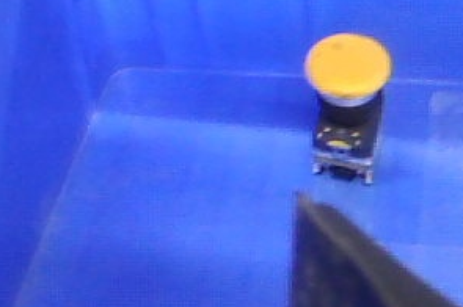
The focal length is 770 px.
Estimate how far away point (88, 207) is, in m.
0.408
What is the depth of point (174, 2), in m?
0.432
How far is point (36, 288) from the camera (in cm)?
37.6
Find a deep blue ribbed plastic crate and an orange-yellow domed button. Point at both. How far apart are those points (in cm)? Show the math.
Deep blue ribbed plastic crate: at (85, 90), depth ≈ 45.2 cm
Orange-yellow domed button: at (347, 66), depth ≈ 34.7 cm
Gap in the image plane ≈ 12.5 cm
Depth gap = 45.2 - 34.7 = 10.5 cm
Distance = sqrt(gap in the image plane^2 + depth gap^2) = sqrt(12.5^2 + 10.5^2) = 16.3 cm
